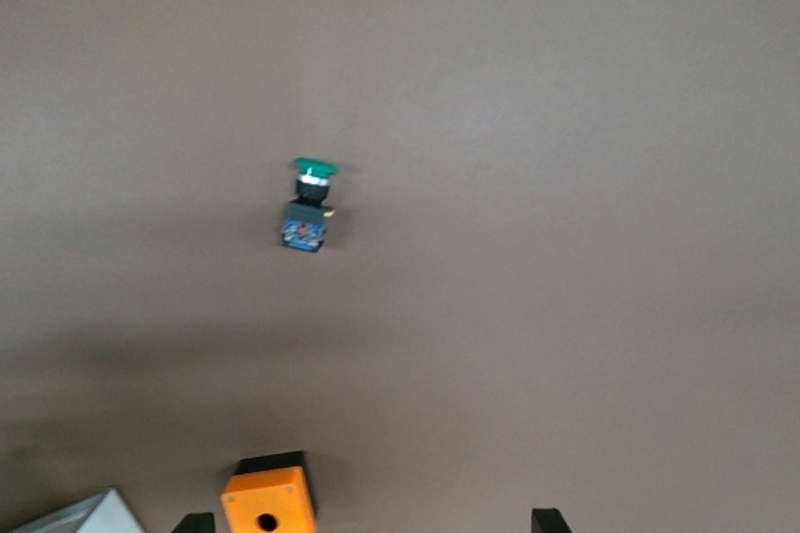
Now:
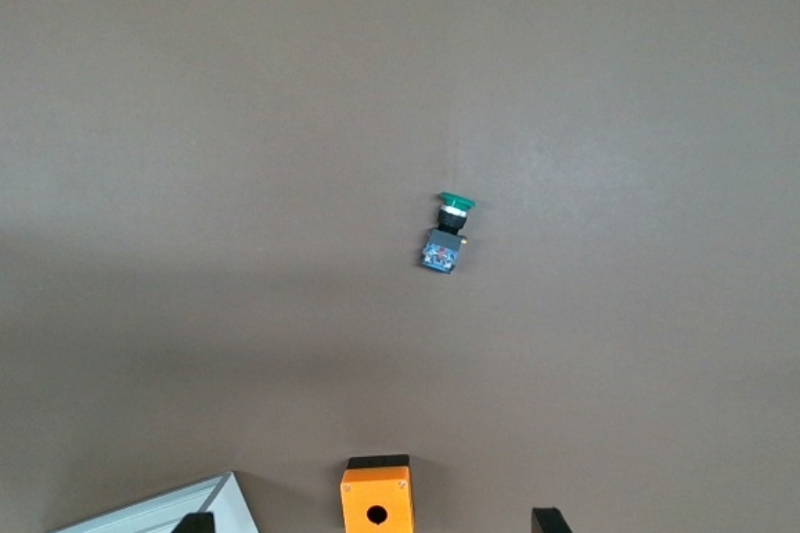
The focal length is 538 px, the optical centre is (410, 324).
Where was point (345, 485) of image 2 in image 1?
[228, 495]
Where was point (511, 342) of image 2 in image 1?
[400, 321]
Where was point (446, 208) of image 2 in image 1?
[302, 177]
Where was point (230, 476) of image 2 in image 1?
[109, 493]
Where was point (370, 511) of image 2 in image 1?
[259, 520]
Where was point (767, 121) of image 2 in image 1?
[665, 45]
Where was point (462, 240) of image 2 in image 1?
[327, 212]
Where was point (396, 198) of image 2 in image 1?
[248, 168]
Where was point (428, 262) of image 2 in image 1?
[289, 241]
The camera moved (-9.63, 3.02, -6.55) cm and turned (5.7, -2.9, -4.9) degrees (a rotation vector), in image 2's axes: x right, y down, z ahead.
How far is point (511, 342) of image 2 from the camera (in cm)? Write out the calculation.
Same point in image 1: (400, 321)
Lens distortion: small
Without the rotation = (400, 321) rotated by (-5.7, 2.9, 4.9) degrees = (425, 375)
Shift in x = 425 − 511 = -86 px
Pixels from centre = 425 − 410 = 15 px
Depth = (focal length × move right − pixels from centre × move ahead) ÷ shift = (538 × (-9.63) − 15 × (-6.55)) ÷ (-86) = (-5180.94 − (-98.25)) ÷ (-86) = -5082.69 ÷ (-86) = 59.1 cm
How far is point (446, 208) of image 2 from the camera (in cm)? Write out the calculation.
Same point in image 1: (302, 177)
Lens distortion: small
Without the rotation = (302, 177) rotated by (-5.7, 2.9, 4.9) degrees = (342, 227)
Shift in x = 342 − 446 = -104 px
Pixels from centre = 342 − 410 = -68 px
Depth = (focal length × move right − pixels from centre × move ahead) ÷ shift = (538 × (-9.63) − (-68) × (-6.55)) ÷ (-104) = (-5180.94 − 445.4) ÷ (-104) = -5626.34 ÷ (-104) = 54.1 cm
